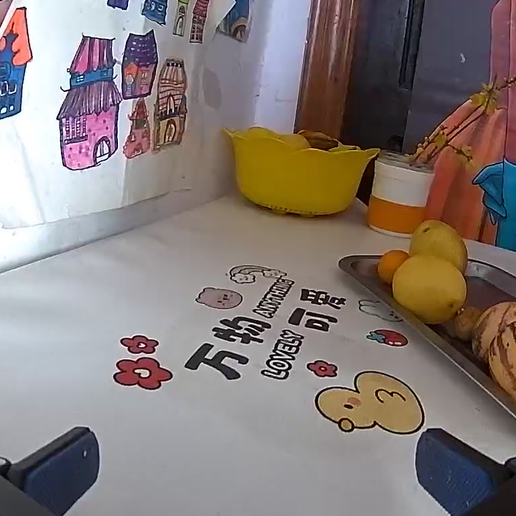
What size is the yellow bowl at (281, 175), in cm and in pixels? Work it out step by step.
Real size ≈ 16.4 cm
Edge pixels: (235, 164), (357, 186)
Size in pixels = sqrt((357 - 235)^2 + (186 - 164)^2) = 124 px
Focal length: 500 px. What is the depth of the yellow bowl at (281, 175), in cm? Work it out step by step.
Depth = focal length * real size / size in pixels = 500 * 16.4 / 124 = 66.1 cm
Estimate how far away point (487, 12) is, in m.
0.778
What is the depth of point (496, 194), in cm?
91.5
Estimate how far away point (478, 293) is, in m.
0.459
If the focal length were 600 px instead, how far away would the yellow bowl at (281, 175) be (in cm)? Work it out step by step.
Depth = focal length * real size / size in pixels = 600 * 16.4 / 124 = 79.4 cm
